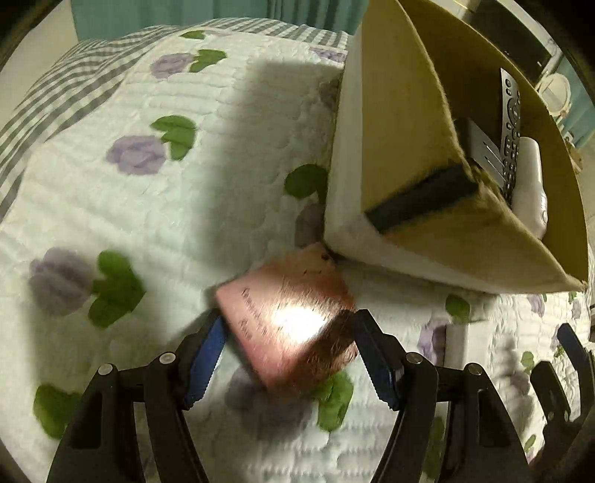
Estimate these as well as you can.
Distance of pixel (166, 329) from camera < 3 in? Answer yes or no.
no
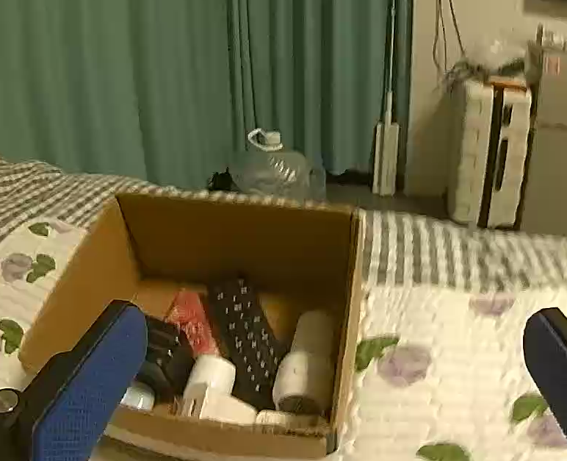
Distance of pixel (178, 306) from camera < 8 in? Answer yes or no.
no
